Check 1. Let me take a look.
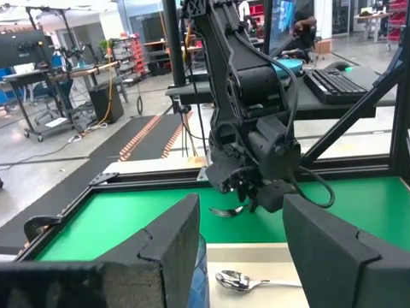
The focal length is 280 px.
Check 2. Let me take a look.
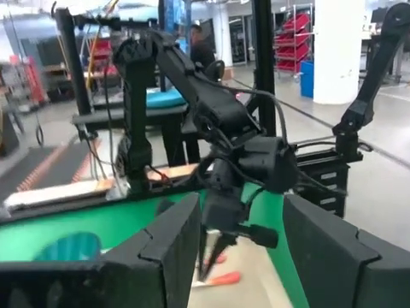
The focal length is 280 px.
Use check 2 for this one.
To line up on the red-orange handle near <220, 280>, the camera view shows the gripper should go down.
